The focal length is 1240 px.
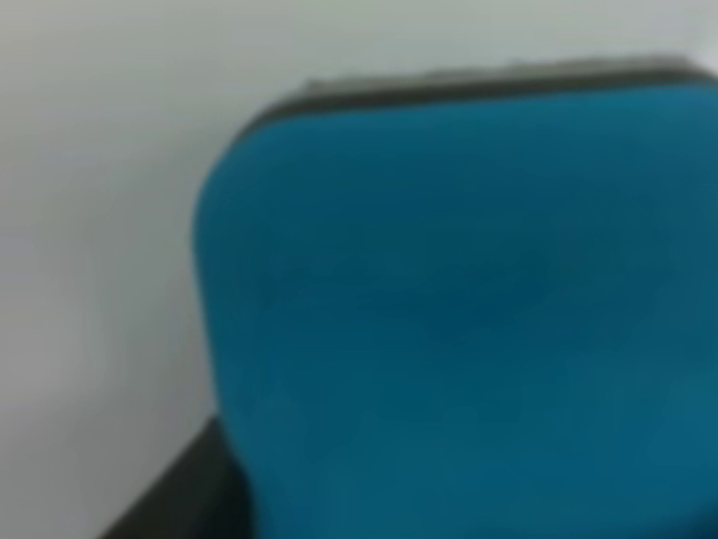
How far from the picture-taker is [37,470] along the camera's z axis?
147 mm

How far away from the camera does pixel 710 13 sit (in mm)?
136

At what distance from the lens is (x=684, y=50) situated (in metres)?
0.137

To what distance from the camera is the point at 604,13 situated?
0.452ft

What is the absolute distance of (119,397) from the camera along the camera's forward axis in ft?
0.477

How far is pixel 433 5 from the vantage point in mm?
140

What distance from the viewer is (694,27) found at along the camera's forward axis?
0.136 meters

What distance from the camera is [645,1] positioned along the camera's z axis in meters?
0.137

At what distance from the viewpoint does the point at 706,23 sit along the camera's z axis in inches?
5.36
